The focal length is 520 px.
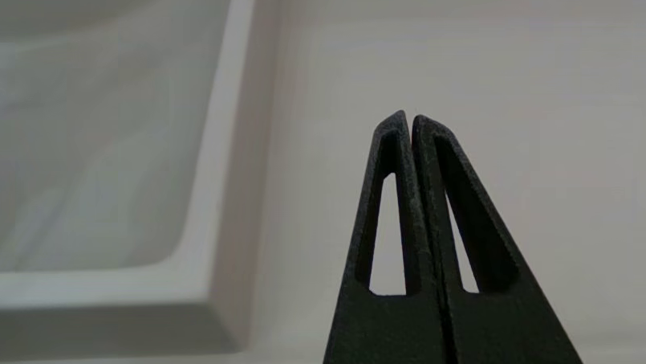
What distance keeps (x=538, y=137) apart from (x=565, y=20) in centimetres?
11.6

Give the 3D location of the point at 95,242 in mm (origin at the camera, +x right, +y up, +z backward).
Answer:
(-143, -38, -344)

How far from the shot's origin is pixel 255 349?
257mm

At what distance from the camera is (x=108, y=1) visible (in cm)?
45.2

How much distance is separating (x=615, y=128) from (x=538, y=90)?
0.054 metres

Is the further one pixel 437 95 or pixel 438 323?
pixel 437 95

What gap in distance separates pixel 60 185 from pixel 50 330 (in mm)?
163

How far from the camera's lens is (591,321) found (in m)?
0.242

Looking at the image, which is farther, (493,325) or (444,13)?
(444,13)

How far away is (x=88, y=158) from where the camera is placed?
38.8cm

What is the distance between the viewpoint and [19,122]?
0.427m

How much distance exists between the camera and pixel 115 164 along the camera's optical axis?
0.377 m

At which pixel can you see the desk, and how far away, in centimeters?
(583, 104), 31.4 centimeters

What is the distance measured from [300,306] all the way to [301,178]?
0.077m

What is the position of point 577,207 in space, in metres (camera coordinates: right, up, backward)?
(0.143, -0.015, -0.276)

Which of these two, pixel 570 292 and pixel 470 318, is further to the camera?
pixel 570 292

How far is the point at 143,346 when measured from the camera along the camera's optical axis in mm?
253

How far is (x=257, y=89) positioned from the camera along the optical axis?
1.020 ft
